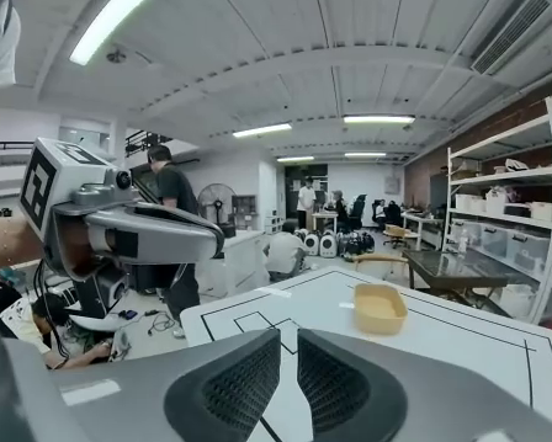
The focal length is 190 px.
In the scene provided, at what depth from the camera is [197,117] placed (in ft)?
11.89

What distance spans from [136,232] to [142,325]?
2.02 m

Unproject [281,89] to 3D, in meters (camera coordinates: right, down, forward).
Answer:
(0.064, -2.199, 2.790)

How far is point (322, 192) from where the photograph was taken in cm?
555.3

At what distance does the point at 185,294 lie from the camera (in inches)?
47.95

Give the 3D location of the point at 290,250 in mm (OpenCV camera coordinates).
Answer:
(180, 381, 2362)

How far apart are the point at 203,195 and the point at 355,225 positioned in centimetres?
344.5

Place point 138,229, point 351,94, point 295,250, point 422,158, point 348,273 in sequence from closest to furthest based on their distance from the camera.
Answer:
point 138,229 < point 348,273 < point 295,250 < point 351,94 < point 422,158

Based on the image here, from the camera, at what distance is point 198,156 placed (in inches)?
224.87

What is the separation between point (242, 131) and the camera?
371.0 centimetres

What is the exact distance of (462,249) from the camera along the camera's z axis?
114.7 centimetres

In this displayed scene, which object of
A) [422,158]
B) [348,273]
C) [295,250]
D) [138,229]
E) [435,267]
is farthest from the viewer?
[422,158]

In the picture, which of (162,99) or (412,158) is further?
(412,158)

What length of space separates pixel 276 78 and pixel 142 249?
321.8cm

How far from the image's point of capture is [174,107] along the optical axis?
2813 millimetres

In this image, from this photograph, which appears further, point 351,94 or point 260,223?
point 260,223

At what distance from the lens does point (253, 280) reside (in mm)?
2723

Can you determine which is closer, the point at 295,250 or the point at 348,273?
the point at 348,273

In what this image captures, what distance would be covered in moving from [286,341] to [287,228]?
2505mm

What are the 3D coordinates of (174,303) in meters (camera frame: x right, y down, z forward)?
(-0.755, 0.590, 1.207)

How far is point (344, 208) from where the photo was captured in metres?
4.25

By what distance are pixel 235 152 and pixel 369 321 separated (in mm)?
5875

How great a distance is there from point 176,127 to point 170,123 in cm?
23.4
